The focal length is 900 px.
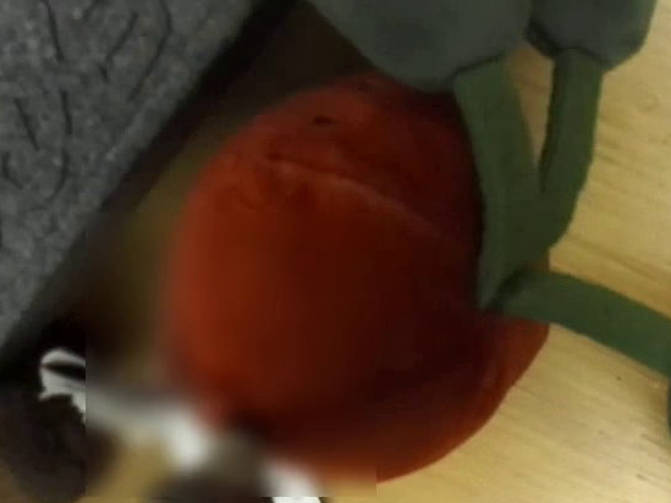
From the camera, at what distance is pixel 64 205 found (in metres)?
0.173

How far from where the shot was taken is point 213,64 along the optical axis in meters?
0.167

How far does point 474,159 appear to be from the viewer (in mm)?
149

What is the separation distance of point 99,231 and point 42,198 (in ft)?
0.049

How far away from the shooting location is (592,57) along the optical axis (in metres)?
0.157

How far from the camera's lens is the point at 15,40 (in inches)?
6.68

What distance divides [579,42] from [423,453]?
0.246ft

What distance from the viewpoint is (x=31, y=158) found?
0.173m

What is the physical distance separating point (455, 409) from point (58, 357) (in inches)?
4.19

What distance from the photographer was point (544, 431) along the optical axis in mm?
221

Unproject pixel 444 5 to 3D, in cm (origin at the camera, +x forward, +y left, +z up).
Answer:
(14.1, -1.7, 3.7)

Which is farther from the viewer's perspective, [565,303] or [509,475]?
[509,475]

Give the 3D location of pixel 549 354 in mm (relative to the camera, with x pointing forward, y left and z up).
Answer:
(218, -52, -25)

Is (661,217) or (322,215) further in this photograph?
(661,217)

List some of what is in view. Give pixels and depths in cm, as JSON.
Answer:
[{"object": "red plush fruit", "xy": [336, 282], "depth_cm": 14.2}]

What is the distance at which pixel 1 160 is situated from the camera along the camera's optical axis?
173 millimetres

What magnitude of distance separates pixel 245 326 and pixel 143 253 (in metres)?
0.092
